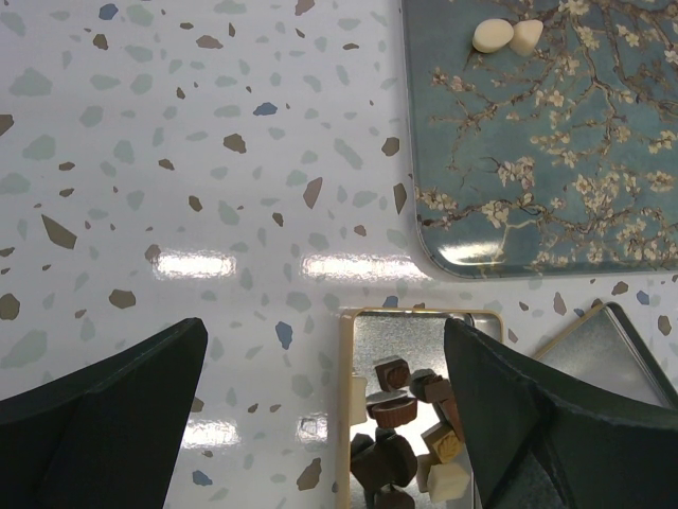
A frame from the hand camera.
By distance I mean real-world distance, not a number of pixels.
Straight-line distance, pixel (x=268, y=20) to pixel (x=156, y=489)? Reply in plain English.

It's about 35.7 cm.

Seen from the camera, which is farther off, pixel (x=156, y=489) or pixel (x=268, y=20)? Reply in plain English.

The farther one is pixel (x=268, y=20).

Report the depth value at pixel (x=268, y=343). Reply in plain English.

31.9 cm, roughly.

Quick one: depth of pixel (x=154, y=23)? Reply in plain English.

Approximately 33.1 cm.

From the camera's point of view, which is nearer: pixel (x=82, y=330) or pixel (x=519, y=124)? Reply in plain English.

The nearer one is pixel (x=82, y=330).

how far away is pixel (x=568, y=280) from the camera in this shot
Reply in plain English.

That's 37.0 cm.

